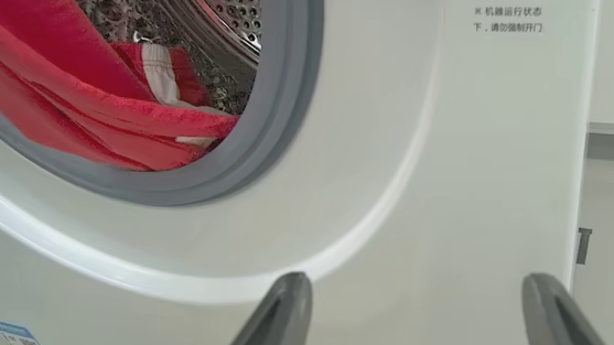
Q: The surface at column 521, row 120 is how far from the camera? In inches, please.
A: The surface at column 521, row 120 sits about 9.0 inches away.
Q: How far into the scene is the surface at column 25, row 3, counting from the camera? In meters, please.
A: Close to 0.339 meters.
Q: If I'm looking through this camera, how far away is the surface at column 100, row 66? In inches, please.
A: 14.5 inches, roughly.
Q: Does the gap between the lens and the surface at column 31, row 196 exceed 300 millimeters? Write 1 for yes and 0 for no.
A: 1
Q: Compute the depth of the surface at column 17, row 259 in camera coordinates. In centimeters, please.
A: 47.4 centimeters from the camera.
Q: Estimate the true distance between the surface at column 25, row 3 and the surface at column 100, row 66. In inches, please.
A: Just about 2.0 inches.
